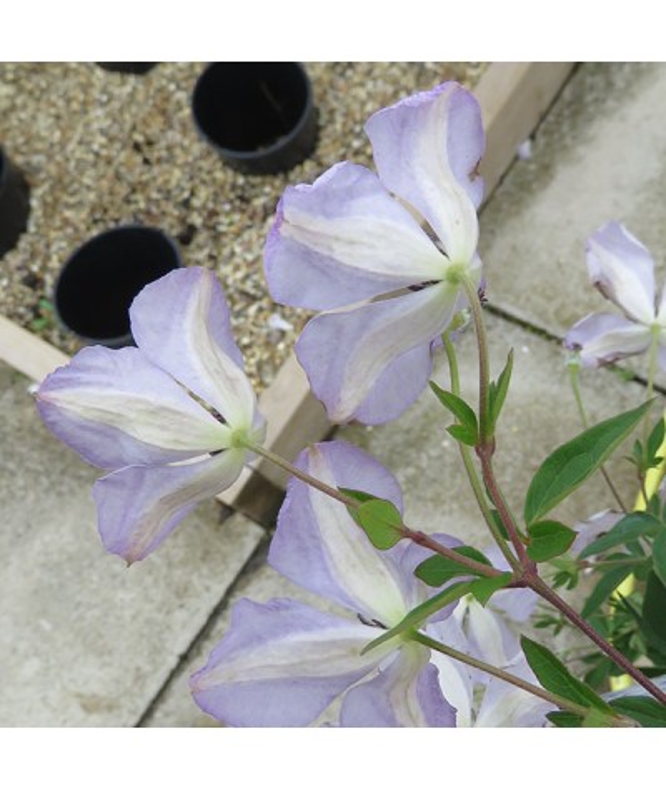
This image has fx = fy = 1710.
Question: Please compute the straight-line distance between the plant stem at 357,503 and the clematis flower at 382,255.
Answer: 5.8 centimetres

